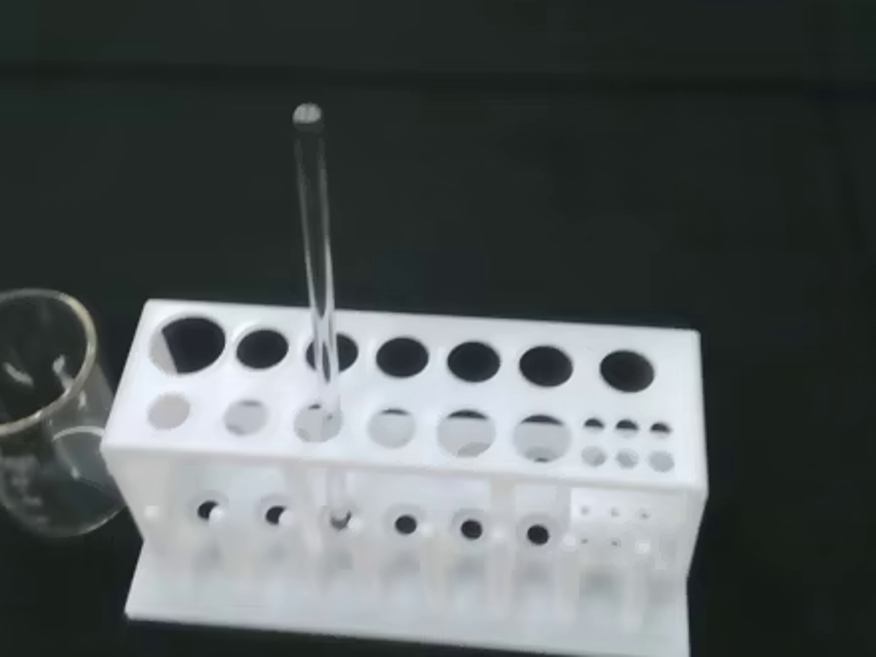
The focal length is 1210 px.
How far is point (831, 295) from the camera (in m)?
0.602
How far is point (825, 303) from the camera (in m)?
0.600
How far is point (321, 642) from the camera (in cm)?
49.8
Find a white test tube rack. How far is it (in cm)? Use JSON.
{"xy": [510, 532], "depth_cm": 47.9}
